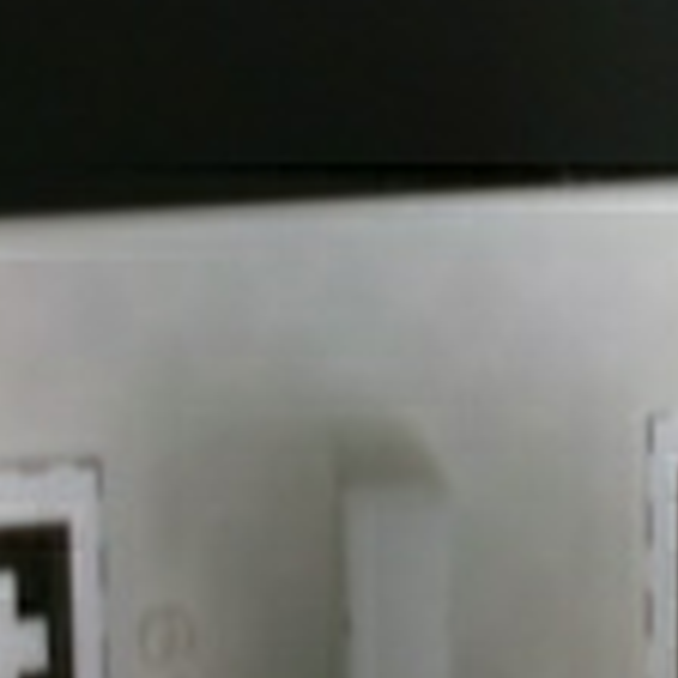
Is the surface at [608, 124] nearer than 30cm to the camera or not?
Yes
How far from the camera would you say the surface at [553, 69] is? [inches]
5.7in.
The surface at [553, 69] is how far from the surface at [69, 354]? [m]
Close to 0.086m.
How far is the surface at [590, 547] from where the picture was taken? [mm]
86mm from the camera.
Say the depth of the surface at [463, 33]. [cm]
14.4cm or so.
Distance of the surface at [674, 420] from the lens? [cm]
Maybe 8.6cm.
